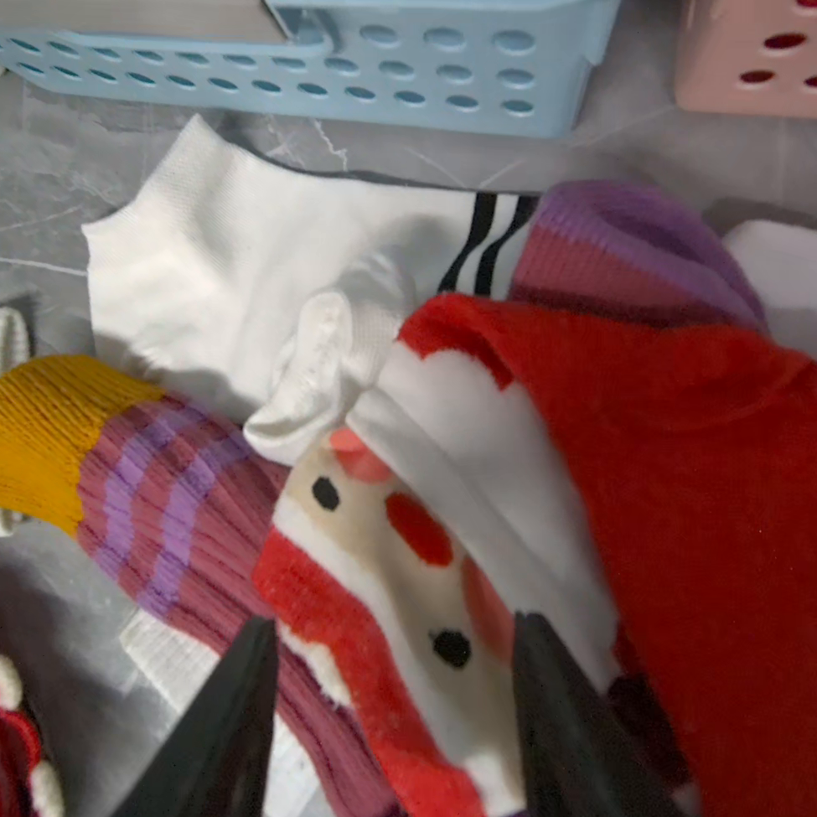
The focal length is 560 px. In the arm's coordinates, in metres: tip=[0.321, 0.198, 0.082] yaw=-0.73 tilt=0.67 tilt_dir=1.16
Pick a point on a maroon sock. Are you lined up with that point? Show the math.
Maroon sock: at (175, 498)
Going straight down, the gripper lands at: (403, 612)
Offset right in the image ~ -0.066 m
Offset up in the image ~ 0.016 m
Image right, in the arm's axes = (cos(yaw), sin(yaw)) = (cos(-0.73), sin(-0.73)) = (0.745, -0.667)
Image up, in the arm's axes = (-sin(yaw), cos(yaw)) = (0.667, 0.745)
Move = offset right * image right + offset up * image up = -0.066 * (0.745, -0.667) + 0.016 * (0.667, 0.745) = (-0.038, 0.056) m
New position = tip + move = (0.321, 0.198) + (-0.038, 0.056) = (0.283, 0.254) m
Length of the move = sqrt((-0.038)**2 + 0.056**2) = 0.068 m
Lined up (within 0.02 m)? 0.068 >= 0.02, so no
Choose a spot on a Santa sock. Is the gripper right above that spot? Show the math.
Santa sock: at (723, 488)
Going straight down, the gripper lands at: (403, 612)
Offset right in the image ~ 0.060 m
Offset up in the image ~ 0.024 m
Image right, in the arm's axes = (cos(yaw), sin(yaw)) = (cos(-0.73), sin(-0.73)) = (0.745, -0.667)
Image up, in the arm's axes = (-sin(yaw), cos(yaw)) = (0.667, 0.745)
Move = offset right * image right + offset up * image up = 0.060 * (0.745, -0.667) + 0.024 * (0.667, 0.745) = (0.061, -0.022) m
New position = tip + move = (0.321, 0.198) + (0.061, -0.022) = (0.382, 0.176) m
Length of the move = sqrt(0.061**2 + (-0.022)**2) = 0.065 m
Lined up (within 0.02 m)? 0.065 >= 0.02, so no
